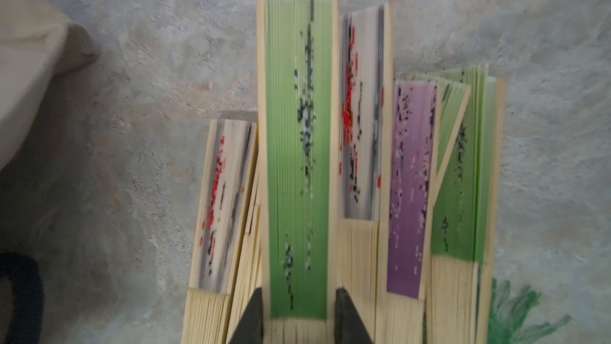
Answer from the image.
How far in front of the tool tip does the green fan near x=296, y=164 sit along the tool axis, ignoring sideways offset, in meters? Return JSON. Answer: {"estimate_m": 0.010}
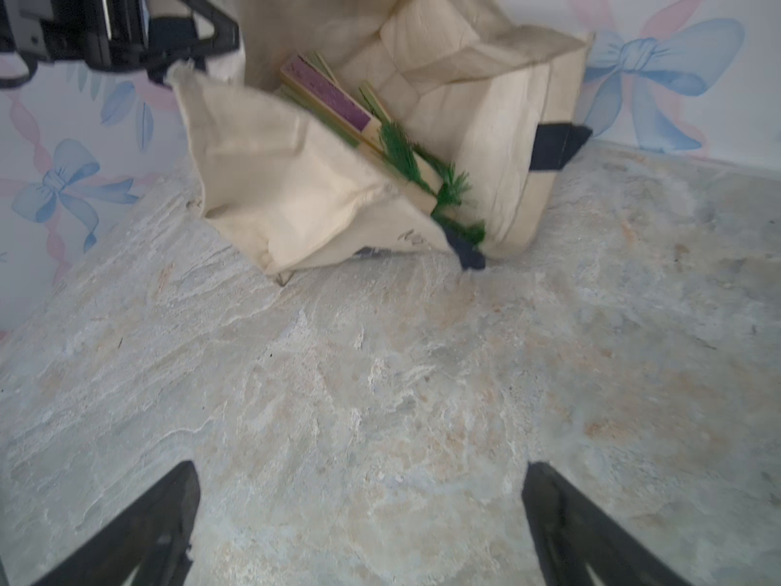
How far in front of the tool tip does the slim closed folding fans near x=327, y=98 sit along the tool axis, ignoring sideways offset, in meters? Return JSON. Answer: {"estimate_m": 0.274}
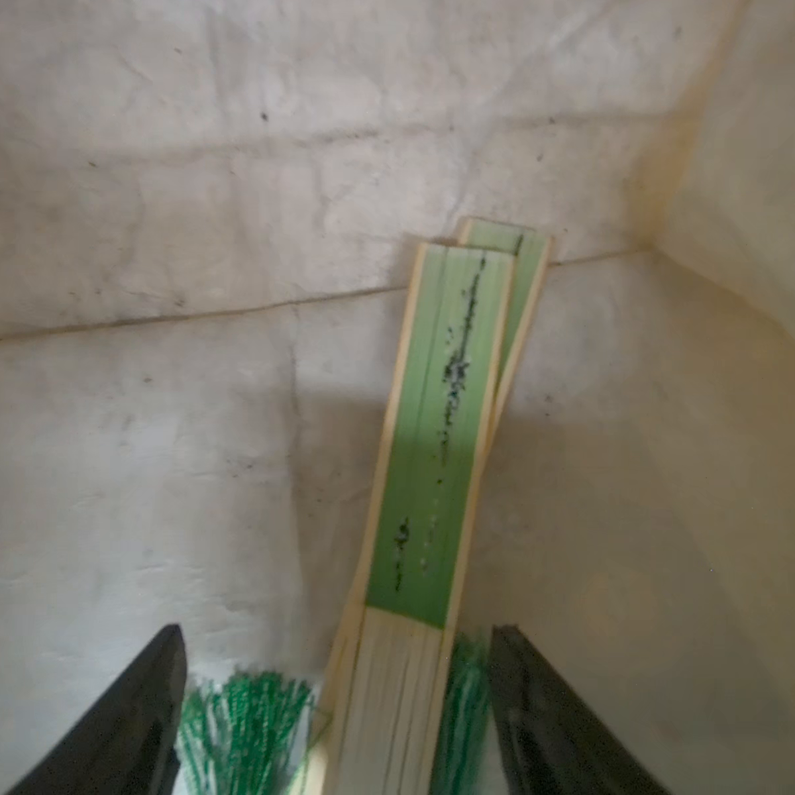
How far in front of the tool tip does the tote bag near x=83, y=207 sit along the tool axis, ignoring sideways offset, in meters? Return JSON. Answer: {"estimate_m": 0.089}
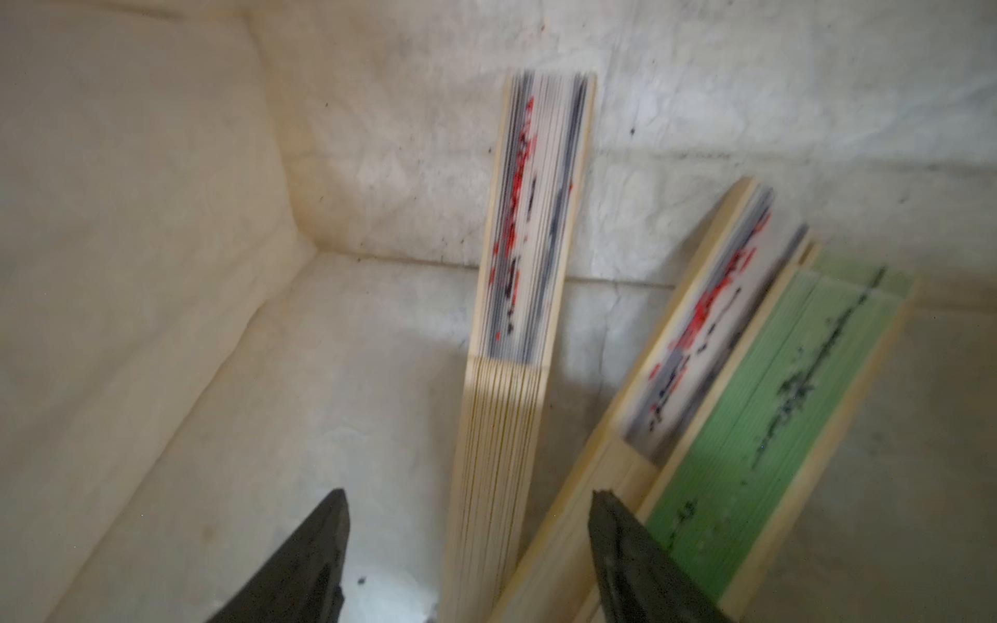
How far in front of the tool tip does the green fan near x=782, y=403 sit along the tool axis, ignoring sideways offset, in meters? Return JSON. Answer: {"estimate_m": 0.024}
